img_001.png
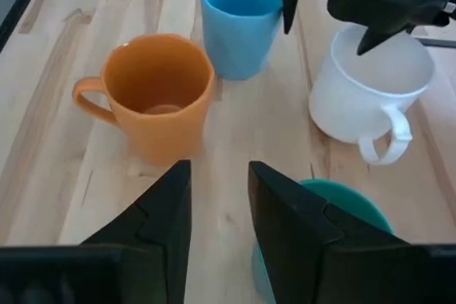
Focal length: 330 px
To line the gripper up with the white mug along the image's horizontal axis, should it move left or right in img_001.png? right
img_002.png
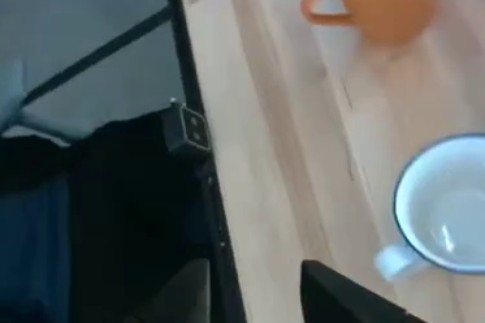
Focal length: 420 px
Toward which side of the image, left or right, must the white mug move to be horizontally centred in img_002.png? left
